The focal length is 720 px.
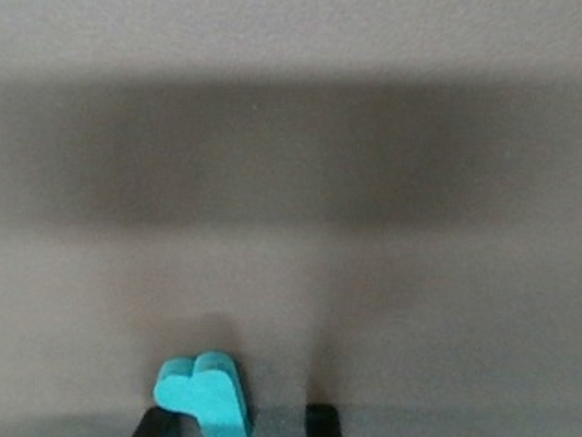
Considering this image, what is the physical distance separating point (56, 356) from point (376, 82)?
8.8 cm

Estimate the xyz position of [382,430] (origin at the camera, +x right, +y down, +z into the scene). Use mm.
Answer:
(20, 47, 162)

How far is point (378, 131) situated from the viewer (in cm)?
13.9

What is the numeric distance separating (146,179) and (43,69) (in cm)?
2.9

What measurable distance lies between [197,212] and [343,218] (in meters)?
0.03

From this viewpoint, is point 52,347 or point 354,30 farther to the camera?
point 52,347

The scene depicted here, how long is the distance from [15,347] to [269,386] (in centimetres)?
5.5

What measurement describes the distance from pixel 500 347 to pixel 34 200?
0.335ft

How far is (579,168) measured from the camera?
0.14 metres

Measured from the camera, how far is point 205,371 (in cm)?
14.8

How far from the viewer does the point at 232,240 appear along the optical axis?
146 mm

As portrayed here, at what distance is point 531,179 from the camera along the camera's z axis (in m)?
0.14

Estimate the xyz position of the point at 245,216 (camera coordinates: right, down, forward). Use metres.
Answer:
(-0.009, -0.001, 0.144)

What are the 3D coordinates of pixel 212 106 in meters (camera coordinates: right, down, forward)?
(-0.015, -0.022, 0.136)

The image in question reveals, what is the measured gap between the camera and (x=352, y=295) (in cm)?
15.1

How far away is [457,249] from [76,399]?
88 millimetres

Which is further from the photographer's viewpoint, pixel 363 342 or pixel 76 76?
pixel 363 342

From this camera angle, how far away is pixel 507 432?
16.3 cm

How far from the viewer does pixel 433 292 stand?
0.15 meters

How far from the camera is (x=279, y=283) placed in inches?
5.87
